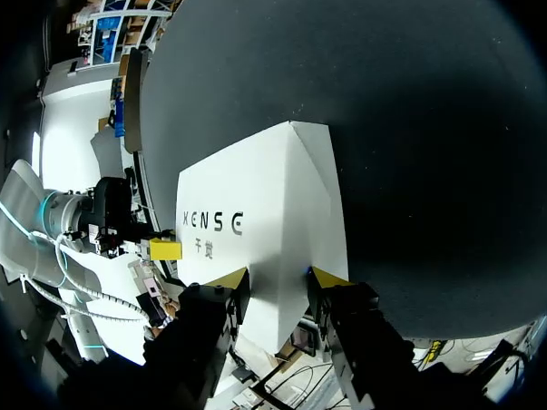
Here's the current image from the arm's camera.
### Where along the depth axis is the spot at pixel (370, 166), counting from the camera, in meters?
Its depth is about 0.112 meters.

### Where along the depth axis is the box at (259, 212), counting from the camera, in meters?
Its depth is about 0.120 meters.

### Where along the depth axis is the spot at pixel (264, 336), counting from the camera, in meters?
Its depth is about 0.114 meters.

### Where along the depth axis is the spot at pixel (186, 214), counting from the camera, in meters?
Its depth is about 0.207 meters.

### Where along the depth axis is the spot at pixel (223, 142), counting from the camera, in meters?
Its depth is about 0.216 meters.

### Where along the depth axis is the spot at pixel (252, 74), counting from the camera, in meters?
Its depth is about 0.159 meters.

